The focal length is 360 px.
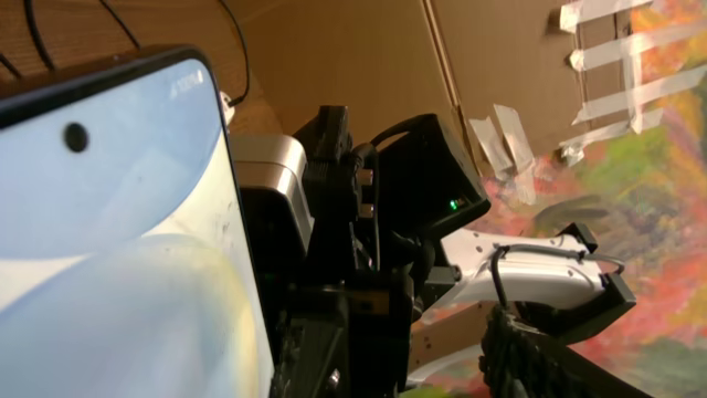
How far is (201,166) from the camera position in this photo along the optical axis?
6.5cm

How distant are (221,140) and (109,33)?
47.9 cm

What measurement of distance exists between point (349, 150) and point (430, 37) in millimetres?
810

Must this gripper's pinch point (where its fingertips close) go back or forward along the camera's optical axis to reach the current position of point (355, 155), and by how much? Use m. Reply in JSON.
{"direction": "forward", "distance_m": 0.035}

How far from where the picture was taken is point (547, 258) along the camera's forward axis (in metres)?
0.339

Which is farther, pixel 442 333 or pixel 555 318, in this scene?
pixel 442 333

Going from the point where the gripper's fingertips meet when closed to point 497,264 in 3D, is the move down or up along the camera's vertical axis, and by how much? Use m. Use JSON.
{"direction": "down", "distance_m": 0.022}

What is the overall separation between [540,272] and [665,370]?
5.528 feet

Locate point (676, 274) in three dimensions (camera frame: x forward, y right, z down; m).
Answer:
(1.198, 1.086, 0.252)

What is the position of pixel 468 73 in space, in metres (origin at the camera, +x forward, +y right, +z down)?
(0.885, 0.283, -0.312)

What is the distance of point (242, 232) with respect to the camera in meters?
0.084

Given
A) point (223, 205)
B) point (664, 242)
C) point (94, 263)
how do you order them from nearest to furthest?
point (94, 263) → point (223, 205) → point (664, 242)

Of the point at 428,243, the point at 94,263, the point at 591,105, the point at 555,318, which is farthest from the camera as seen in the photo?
the point at 591,105

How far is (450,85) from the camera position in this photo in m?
0.897

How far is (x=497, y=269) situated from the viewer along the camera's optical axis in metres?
0.303

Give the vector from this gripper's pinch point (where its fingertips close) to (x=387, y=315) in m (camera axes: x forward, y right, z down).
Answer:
(0.059, 0.015, 0.016)

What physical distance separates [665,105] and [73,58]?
1250 mm

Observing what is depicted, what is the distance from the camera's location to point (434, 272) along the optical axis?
0.268m

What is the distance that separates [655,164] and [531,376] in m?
1.266

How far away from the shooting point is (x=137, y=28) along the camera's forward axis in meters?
0.478

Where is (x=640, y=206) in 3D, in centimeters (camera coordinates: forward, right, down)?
(108.1, 86.9, 1.9)

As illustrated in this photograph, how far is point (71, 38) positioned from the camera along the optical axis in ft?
1.200

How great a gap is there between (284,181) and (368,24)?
825 mm

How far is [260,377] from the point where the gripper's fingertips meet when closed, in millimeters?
31

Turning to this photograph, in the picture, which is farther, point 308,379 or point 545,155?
point 545,155

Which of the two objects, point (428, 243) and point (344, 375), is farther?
point (428, 243)

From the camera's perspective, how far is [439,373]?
454 mm
